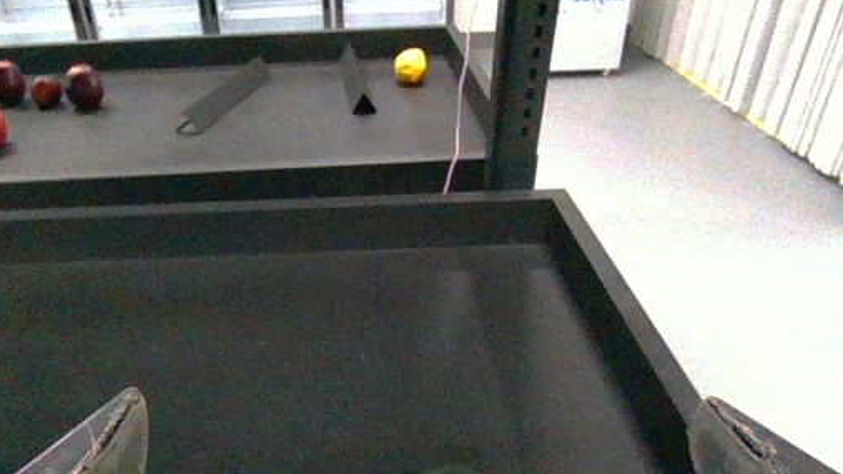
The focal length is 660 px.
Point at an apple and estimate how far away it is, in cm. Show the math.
Pixel: (7, 87)
Endpoints: (6, 60), (6, 105)
Size in pixels = 105 − 60 = 45 px
Actual size ≈ 9.2 cm
Distance = focal length × actual size / size in pixels = 660 × 9.2 / 45 = 134.9 cm
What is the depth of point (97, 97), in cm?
135.7
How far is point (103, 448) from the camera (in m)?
0.08
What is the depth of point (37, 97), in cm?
136.8
